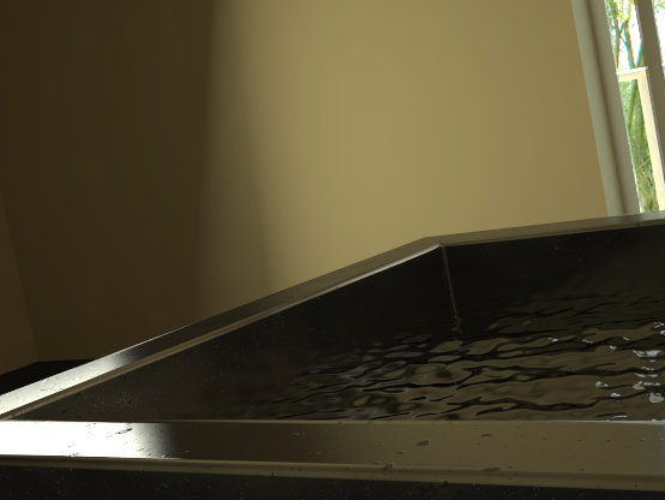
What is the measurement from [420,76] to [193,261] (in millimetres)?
1629

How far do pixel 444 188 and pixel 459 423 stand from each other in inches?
144

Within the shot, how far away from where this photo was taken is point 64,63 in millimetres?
5588

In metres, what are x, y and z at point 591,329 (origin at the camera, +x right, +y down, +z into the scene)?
(0.35, 0.11, 1.44)

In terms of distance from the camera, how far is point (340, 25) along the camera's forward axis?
14.8 ft

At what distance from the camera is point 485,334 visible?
156cm

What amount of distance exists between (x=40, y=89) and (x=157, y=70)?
0.88 metres

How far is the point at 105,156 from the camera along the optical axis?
5.55m

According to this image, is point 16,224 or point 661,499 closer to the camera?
point 661,499

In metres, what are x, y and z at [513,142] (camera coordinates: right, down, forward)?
(0.71, -0.42, 4.13)

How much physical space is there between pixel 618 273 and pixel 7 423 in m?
0.93

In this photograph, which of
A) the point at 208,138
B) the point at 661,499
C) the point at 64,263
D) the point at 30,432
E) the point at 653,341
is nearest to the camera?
the point at 661,499

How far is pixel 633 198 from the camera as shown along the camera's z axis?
4.05 metres

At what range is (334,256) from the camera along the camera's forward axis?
479 cm

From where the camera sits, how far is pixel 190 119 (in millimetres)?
5141

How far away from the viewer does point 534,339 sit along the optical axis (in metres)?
1.45

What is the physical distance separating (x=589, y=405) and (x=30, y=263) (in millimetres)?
5337

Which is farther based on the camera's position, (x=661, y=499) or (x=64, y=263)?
(x=64, y=263)

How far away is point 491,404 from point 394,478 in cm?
53

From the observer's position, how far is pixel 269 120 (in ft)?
15.9

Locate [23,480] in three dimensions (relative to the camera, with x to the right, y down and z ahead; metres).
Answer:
(-0.26, 0.19, 0.93)

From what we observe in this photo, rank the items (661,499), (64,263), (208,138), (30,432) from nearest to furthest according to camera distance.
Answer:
1. (661,499)
2. (30,432)
3. (208,138)
4. (64,263)

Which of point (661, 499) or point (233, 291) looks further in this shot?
point (233, 291)
